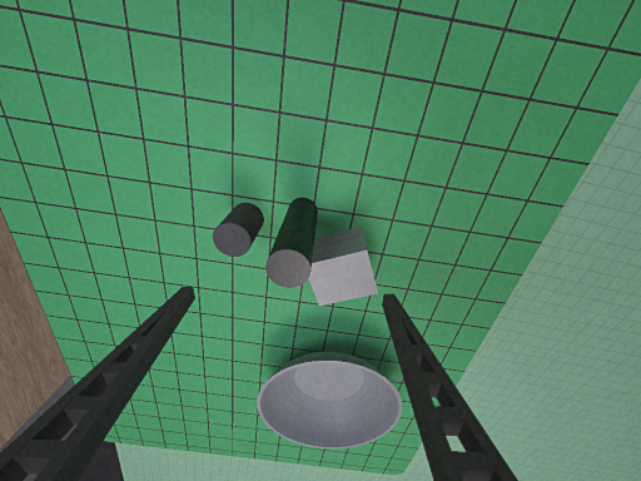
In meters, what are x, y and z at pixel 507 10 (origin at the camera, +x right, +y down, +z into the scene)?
(0.097, -0.119, 0.139)

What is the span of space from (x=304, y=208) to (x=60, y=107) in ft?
0.541

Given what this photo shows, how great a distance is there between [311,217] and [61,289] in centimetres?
23.8

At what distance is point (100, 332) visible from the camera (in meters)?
0.257

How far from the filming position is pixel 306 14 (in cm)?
14.3

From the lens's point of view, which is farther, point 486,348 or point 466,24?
point 486,348

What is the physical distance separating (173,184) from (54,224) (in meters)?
0.106

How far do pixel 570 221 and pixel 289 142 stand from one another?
0.670ft

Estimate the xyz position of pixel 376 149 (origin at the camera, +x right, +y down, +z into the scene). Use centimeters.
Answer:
(3.6, -5.8, 17.3)

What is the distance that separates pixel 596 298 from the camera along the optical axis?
221mm

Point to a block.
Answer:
[341,267]

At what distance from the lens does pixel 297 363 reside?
0.218 m

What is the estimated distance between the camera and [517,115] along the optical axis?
0.161 m

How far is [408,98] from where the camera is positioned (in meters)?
0.159

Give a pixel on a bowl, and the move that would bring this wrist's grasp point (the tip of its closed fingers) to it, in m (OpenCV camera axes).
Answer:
[329,401], offset (0.022, 0.150, 0.184)

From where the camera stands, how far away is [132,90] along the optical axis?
16.2 centimetres

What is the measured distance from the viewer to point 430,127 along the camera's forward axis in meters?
0.166

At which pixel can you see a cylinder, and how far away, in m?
(293, 246), 0.125 m

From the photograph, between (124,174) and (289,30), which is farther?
(124,174)

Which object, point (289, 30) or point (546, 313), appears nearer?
point (289, 30)
